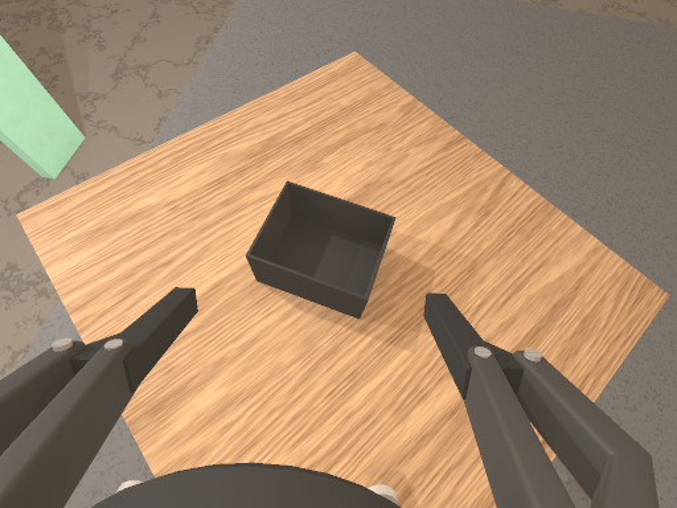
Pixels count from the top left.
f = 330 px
<question>What depth does the camera see the tray @ (320, 249) at?</question>
<answer>Around 29.6 centimeters</answer>
<question>Depth reading at the point at (28, 191)?</question>
<answer>Around 132.3 centimeters</answer>
<question>Check whether the distance from the camera to the point at (370, 173) is below 58 centimeters.</question>
<answer>Yep</answer>
